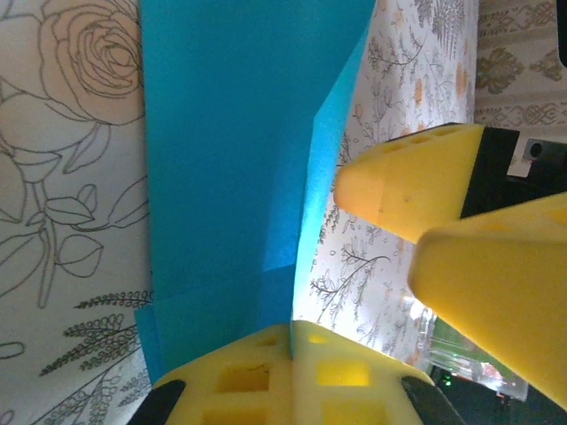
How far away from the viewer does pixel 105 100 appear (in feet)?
0.245

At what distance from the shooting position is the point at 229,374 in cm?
7.0

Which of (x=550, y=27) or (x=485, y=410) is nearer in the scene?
(x=485, y=410)

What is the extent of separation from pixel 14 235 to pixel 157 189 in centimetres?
3.0

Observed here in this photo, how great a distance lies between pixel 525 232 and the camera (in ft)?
0.204

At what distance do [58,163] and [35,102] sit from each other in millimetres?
12

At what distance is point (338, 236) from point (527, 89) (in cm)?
52.0

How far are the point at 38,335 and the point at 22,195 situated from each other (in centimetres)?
2.8

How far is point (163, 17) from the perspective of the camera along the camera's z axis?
8.2 centimetres

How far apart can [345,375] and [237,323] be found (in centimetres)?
3.8

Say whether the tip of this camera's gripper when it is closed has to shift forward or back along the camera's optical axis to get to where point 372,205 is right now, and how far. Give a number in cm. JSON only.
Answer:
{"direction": "forward", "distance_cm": 4.4}

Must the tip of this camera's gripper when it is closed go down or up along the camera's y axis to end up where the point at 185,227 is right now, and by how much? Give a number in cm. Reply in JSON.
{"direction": "up", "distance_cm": 3.0}

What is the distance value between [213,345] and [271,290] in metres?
0.023

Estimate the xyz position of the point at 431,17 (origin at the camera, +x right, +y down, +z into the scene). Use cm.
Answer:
(12.2, -16.4, 28.6)

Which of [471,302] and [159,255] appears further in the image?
[159,255]

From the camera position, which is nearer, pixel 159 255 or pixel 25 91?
pixel 25 91

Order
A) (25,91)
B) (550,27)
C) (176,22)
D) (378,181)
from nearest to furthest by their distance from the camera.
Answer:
(25,91), (176,22), (378,181), (550,27)

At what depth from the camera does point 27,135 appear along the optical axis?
0.064 metres

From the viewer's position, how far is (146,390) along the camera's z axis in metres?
0.089

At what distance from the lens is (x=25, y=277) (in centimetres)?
6.5

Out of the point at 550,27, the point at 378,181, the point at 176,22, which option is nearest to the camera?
the point at 176,22

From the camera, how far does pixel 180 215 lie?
9.0 cm

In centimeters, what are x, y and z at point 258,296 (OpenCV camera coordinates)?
(-0.9, 2.5, 10.5)

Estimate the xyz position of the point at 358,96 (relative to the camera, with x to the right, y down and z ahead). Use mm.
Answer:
(37, -61, 179)

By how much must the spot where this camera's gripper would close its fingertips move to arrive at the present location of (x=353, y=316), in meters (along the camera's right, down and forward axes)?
(0.037, 0.026, 0.106)

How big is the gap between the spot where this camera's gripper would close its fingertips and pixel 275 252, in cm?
2.8

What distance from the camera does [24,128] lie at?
0.063 m
